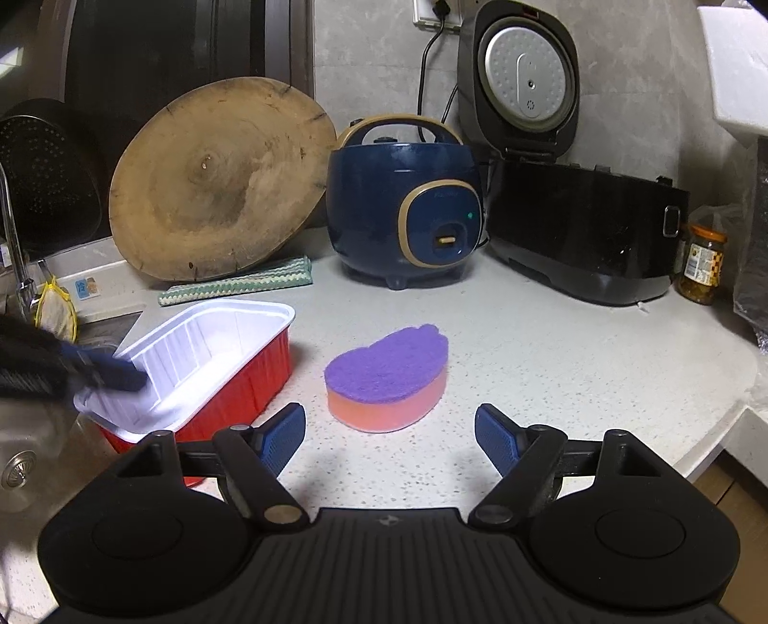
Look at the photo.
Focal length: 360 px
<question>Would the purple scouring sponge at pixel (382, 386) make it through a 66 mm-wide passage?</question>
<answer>No.</answer>
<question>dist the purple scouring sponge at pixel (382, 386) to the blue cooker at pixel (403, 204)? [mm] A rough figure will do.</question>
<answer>237 mm.</answer>
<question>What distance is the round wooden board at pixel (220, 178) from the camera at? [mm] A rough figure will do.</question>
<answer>474 mm.</answer>
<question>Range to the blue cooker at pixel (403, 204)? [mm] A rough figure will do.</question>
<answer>394 mm.</answer>
